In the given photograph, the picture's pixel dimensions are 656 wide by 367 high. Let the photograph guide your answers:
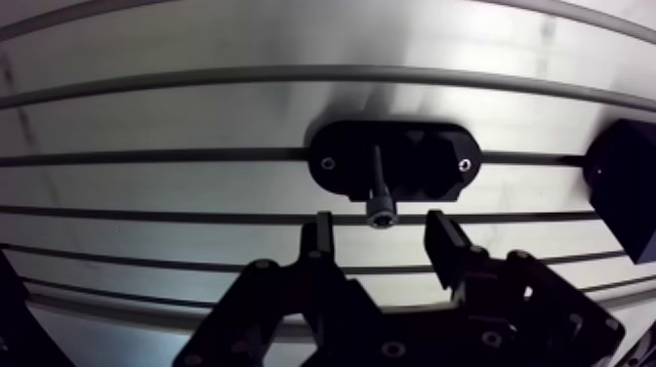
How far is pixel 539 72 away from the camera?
184 mm

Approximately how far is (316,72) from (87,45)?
0.455 feet

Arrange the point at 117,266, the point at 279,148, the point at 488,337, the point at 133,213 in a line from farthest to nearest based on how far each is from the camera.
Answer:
the point at 117,266 > the point at 133,213 > the point at 279,148 > the point at 488,337

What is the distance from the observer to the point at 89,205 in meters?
0.250

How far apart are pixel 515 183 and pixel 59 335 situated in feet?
1.629

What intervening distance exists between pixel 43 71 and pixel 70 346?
0.345 m

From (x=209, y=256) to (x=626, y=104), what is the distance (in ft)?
1.083

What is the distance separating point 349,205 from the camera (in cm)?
24.3

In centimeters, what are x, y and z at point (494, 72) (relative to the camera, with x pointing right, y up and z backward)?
(10.2, 6.5, -18.7)

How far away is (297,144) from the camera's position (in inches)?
8.60

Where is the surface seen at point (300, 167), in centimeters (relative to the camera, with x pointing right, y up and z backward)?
(-0.8, 1.2, -22.8)

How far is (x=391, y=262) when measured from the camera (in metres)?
0.272

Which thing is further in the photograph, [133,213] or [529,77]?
[133,213]

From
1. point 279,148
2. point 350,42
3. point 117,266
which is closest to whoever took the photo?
point 350,42

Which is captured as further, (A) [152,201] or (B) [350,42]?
(A) [152,201]

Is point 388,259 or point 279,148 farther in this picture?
point 388,259

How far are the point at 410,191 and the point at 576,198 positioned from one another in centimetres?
14.8

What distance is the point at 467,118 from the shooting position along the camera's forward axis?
0.673 feet

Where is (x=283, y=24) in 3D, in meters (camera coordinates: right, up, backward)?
(-0.015, 0.083, -0.178)

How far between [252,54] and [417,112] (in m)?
0.097

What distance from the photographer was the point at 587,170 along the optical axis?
21.5 cm

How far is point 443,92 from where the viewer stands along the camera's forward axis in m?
0.197

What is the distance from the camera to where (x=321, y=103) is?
20.4cm
